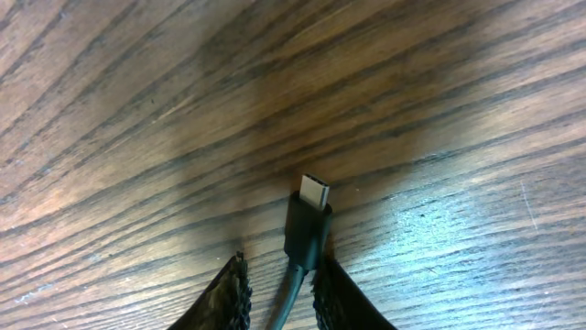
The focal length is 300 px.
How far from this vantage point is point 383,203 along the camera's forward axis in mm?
84

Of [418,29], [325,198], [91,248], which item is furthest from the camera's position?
[91,248]

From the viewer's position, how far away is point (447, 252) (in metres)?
0.09

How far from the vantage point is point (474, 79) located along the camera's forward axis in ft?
0.22

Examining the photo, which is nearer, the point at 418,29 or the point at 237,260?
the point at 418,29

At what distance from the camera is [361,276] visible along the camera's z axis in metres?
0.10

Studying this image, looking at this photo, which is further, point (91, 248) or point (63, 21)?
point (91, 248)

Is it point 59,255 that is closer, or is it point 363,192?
point 363,192

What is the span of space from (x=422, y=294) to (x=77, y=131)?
4.70 inches

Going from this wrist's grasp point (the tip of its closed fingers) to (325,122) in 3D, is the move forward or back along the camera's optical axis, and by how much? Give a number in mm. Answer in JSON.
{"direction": "back", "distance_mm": 19}

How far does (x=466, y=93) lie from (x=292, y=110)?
0.134 ft

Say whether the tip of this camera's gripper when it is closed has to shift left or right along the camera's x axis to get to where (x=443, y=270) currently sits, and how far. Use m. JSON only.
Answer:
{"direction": "right", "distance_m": 0.048}

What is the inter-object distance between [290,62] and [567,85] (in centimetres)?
6.2

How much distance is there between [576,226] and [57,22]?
14.5cm

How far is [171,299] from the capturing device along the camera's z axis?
0.379 feet

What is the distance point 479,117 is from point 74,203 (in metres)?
0.12

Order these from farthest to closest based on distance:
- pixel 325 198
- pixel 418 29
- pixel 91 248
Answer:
pixel 91 248 → pixel 325 198 → pixel 418 29

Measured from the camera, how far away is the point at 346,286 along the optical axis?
7.2cm

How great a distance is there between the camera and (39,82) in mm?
81

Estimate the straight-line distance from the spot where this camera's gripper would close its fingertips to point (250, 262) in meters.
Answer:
0.01

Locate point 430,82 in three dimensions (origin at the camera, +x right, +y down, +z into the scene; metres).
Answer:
(0.032, -0.019, 0.068)

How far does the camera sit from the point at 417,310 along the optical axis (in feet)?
0.33

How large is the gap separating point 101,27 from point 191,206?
0.05 meters

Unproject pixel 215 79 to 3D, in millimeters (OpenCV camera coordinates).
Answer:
(-19, -21, 74)

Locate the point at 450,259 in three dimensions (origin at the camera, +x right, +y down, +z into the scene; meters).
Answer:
(0.049, 0.029, 0.090)

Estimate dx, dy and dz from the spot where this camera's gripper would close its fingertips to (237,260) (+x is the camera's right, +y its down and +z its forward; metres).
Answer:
(-0.017, -0.003, 0.001)

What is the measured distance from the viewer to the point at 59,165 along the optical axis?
0.09 meters
